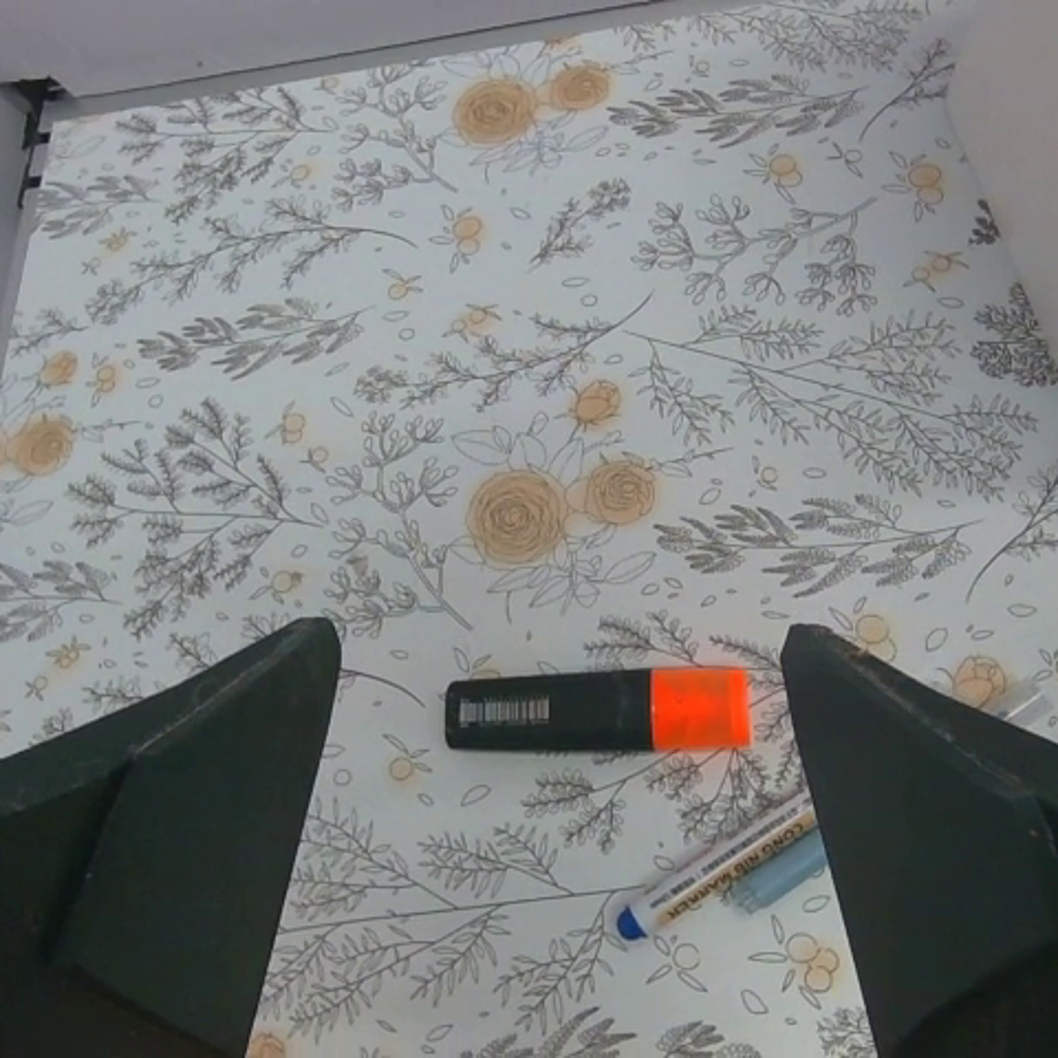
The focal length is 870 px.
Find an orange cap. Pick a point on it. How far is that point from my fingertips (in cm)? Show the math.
Where the fingertips would meet: at (558, 641), depth: about 14.9 cm
Orange cap: at (699, 704), depth: about 28.7 cm
Forward = object depth - fingertip depth = 28.7 - 14.9 = 13.8 cm
Right of the fingertips: about 4.5 cm
Down from the fingertips: about 3.7 cm
Distance = sqrt(forward^2 + right^2 + down^2) = sqrt(13.8^2 + 4.5^2 + 3.7^2) = 15.0 cm
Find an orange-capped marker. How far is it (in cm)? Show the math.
Position in the image: (635, 706)
Edge pixels: (445, 719), (749, 706)
Apparent size = sqrt((749 - 445)^2 + (719 - 706)^2) = 304 px
Physical size: about 10.4 cm
Distance = focal length * physical size / apparent size = 870 * 10.4 / 304 = 29.8 cm
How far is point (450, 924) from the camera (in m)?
0.292
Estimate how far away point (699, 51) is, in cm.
39.4
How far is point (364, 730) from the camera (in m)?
0.319
